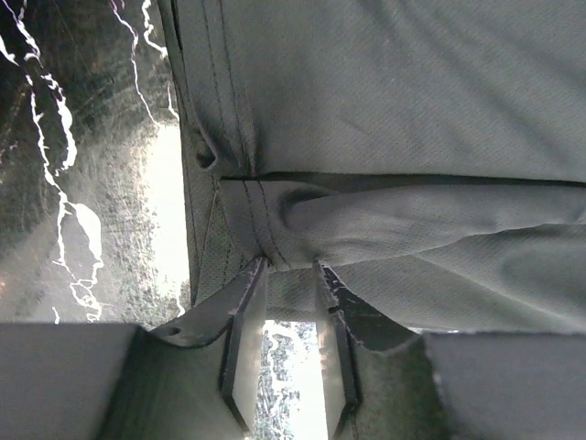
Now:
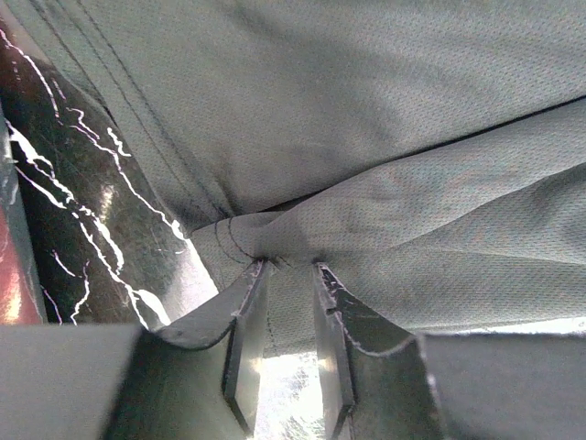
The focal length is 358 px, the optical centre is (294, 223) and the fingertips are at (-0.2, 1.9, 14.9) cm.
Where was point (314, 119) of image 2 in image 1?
[374, 102]
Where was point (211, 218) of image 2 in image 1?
[238, 160]
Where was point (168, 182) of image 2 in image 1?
[208, 102]
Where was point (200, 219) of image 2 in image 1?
[228, 157]
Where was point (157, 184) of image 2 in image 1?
[197, 99]
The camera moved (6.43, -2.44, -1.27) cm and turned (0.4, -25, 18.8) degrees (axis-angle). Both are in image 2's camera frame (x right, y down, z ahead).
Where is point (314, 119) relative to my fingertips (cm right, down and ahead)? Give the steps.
Match in image 1: (374, 102)
Lens distortion: small
With the camera's turn undone = (374, 102) rotated by (-0.4, 25, -18.8) degrees = (508, 30)
Parallax in x = 508 - 314 = 194 px
Pixels from centre = 508 - 294 = 214 px
Depth = (focal length * move right - pixels from centre * move ahead) / parallax = (358 * 6.43 - 214 * (-1.27)) / 194 = (2301.94 - (-271.78)) / 194 = 2573.72 / 194 = 13.3 cm
Right of the camera = (x - centre x) * depth / focal length = (314 - 294) * 13.3 / 358 = 0.7 cm
Down from the camera = (y - centre y) * depth / focal length = (119 - 223) * 13.3 / 358 = -3.9 cm
From the fingertips = (right, down, depth) - fingertips = (0.7, -3.9, 13.3) - (-0.2, 1.9, 14.9) = (0.9, -5.8, -1.6) cm
If I closed now, would that point be between the fingertips? no
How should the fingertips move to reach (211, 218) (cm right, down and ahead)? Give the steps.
Match in image 1: (238, 160)
Lens distortion: small
With the camera's turn undone = (238, 160) rotated by (-0.4, 25, -18.8) degrees = (377, 157)
Parallax in x = 377 - 211 = 166 px
Pixels from centre = 377 - 294 = 83 px
Depth = (focal length * move right - pixels from centre * move ahead) / parallax = (358 * 6.43 - 83 * (-1.27)) / 166 = (2301.94 - (-105.41)) / 166 = 2407.35 / 166 = 14.5 cm
Right of the camera = (x - centre x) * depth / focal length = (211 - 294) * 14.5 / 358 = -3.4 cm
Down from the camera = (y - centre y) * depth / focal length = (218 - 223) * 14.5 / 358 = -0.2 cm
From the fingertips = (right, down, depth) - fingertips = (-3.4, -0.2, 14.5) - (-0.2, 1.9, 14.9) = (-3.2, -2.1, -0.4) cm
If I closed now, would that point be between the fingertips? maybe
